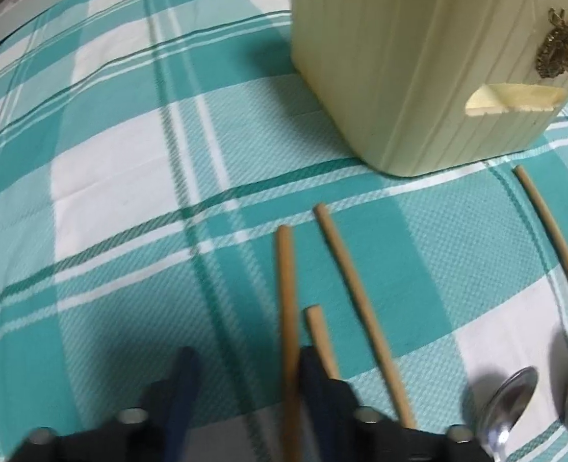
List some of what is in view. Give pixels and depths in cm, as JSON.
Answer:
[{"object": "cream utensil holder", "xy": [417, 66], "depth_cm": 9.5}]

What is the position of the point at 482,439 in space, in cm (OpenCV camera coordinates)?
(9.3, 8.6, 9.6)

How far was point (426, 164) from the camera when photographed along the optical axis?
5.66 inches

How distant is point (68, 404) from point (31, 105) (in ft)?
0.831

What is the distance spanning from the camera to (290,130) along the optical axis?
0.167 meters

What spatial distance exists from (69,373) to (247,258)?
0.339 feet

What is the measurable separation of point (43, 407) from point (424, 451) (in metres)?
0.166

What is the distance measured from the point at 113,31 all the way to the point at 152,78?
0.129 m

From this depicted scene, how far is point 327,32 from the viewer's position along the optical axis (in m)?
0.130

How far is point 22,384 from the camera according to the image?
0.351 feet

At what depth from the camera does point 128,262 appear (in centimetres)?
13.6

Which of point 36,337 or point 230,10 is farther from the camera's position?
point 230,10

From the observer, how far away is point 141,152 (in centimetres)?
16.3

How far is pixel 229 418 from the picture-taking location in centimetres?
10.8

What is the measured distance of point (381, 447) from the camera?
0.060 m

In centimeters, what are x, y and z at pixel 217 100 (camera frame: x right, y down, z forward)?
(-3.8, -8.1, 17.8)

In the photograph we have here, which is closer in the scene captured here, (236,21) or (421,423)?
(421,423)

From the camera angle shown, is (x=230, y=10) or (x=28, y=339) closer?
(x=28, y=339)
